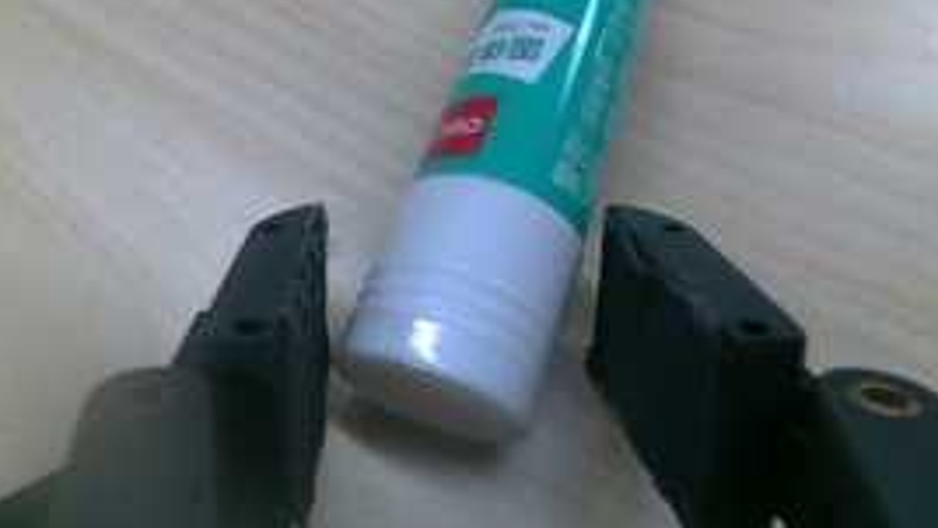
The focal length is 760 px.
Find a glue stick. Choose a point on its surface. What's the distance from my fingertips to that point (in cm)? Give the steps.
Where the fingertips would meet: at (457, 281), depth ≈ 11.2 cm
Glue stick: at (523, 148), depth ≈ 9.6 cm
Forward = object depth - fingertip depth = 9.6 - 11.2 = -1.6 cm
Right of the fingertips ≈ 0.7 cm
Down from the fingertips ≈ -1.8 cm
Total distance = sqrt(forward^2 + right^2 + down^2) = sqrt((-1.6)^2 + 0.7^2 + (-1.8)^2) = 2.5 cm
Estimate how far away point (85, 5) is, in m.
0.14
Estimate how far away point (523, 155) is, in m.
0.10
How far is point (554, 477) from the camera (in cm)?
10.1
